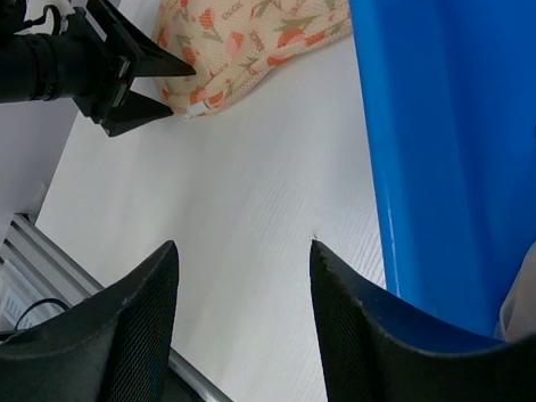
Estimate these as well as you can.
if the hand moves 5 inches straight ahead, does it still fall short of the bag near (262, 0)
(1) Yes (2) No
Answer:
(1)
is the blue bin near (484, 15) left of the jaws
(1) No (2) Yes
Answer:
(1)
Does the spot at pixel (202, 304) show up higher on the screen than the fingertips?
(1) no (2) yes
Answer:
(1)
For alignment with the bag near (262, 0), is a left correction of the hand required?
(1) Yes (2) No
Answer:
(2)
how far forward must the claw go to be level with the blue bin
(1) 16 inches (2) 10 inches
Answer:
(2)
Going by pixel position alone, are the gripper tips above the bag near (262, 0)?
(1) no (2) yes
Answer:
(1)
